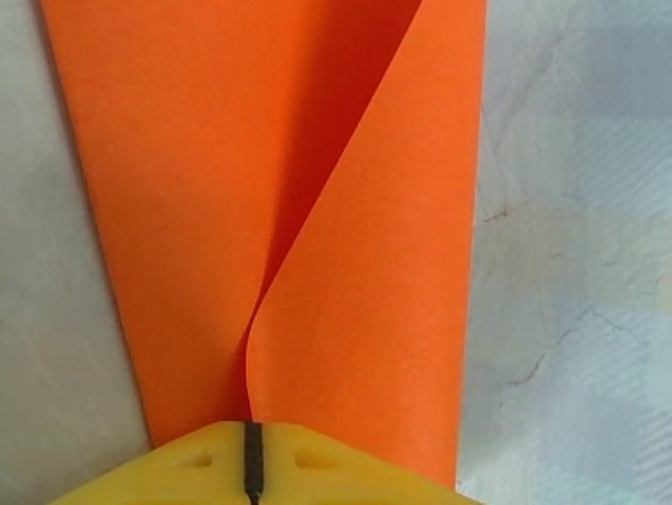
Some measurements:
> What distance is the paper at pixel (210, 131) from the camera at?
~79 millimetres
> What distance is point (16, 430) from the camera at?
~69 millimetres
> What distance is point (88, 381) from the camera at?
~75 millimetres
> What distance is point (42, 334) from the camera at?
~70 millimetres
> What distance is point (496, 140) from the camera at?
~157 millimetres
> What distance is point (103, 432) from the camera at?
~78 millimetres
